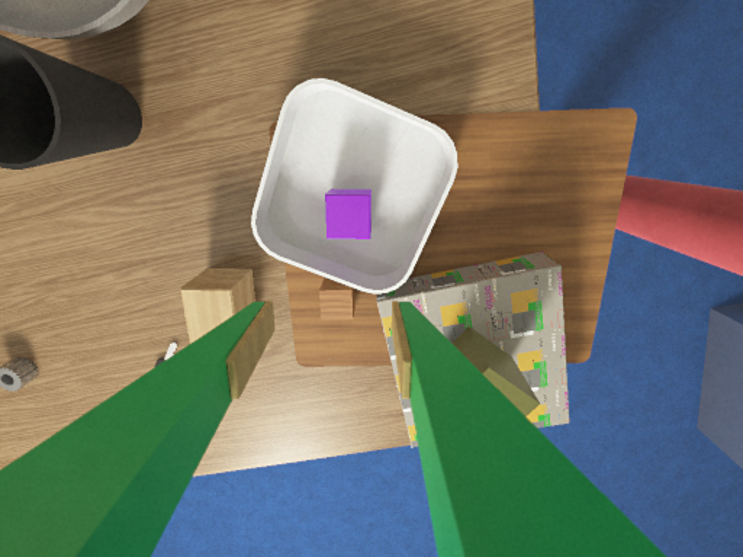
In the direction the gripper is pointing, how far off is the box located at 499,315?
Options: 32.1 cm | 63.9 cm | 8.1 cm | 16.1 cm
16.1 cm
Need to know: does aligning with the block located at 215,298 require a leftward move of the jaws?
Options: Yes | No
Yes
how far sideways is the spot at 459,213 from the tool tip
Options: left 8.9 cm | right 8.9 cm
right 8.9 cm
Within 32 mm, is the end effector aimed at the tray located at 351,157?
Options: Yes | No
No
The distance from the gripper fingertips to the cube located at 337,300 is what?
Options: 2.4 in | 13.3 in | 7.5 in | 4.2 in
7.5 in
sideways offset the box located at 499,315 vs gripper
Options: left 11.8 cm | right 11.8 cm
right 11.8 cm
